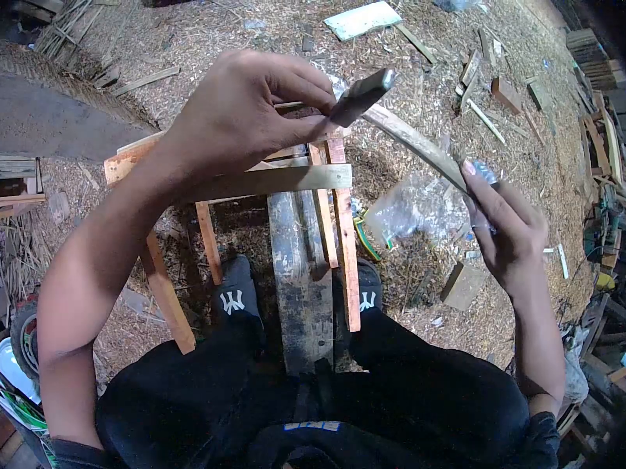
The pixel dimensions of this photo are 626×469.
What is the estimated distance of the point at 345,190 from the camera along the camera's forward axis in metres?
0.222

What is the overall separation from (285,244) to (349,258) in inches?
9.08

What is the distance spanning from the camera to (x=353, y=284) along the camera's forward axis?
254 millimetres

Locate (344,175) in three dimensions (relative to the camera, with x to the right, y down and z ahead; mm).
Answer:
(28, -53, 209)

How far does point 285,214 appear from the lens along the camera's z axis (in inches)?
17.69

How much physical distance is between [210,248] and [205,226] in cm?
4.0

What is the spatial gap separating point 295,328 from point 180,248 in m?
0.321

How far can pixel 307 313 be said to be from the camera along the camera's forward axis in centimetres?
48.8

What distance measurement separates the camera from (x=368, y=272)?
52.5cm

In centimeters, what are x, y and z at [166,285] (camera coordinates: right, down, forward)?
(-16.2, 5.6, 22.6)

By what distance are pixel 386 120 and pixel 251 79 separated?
9.1cm

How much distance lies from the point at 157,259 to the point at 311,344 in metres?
0.394

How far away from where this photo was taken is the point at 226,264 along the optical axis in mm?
518

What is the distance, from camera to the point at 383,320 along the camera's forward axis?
43.4 cm

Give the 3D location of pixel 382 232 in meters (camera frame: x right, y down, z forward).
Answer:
(0.156, -0.006, 0.525)

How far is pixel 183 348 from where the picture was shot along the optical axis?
237 mm

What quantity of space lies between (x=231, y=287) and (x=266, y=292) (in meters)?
0.087

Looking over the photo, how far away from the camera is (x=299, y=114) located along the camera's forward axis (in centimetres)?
18.4
